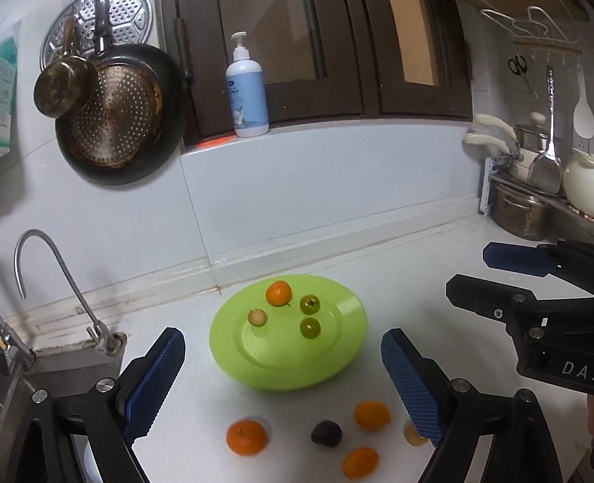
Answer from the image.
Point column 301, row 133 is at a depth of 41.5 cm.
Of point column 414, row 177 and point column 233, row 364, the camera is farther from point column 414, row 177.
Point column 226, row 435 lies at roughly 20.2 cm from the camera.
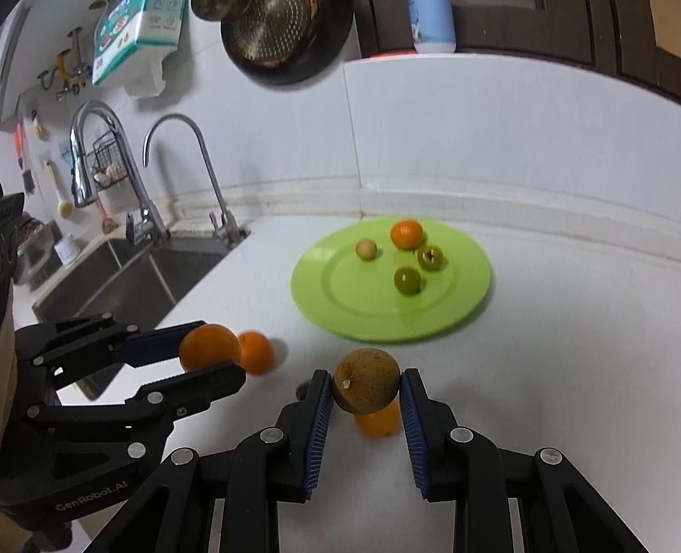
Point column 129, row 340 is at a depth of 13.0 cm.
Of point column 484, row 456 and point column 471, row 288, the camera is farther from point column 471, row 288.
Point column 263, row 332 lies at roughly 30.6 cm from the camera.
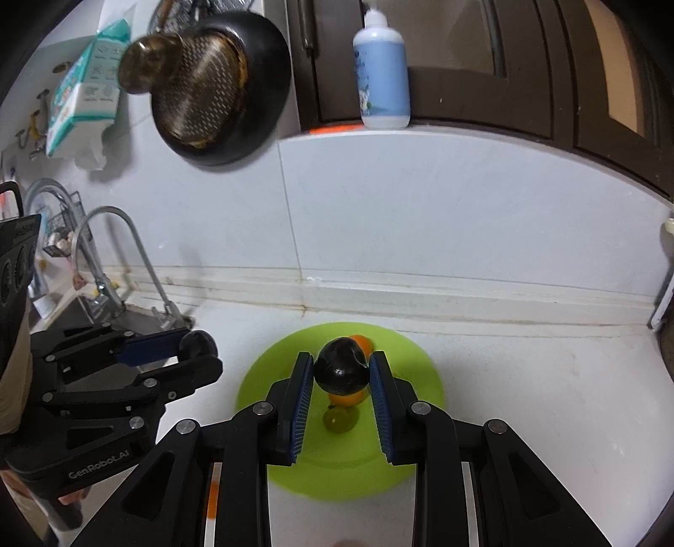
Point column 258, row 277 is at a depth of 40.2 cm.
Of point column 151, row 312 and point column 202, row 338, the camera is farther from point column 151, row 312.
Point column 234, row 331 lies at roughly 36.8 cm from the camera.
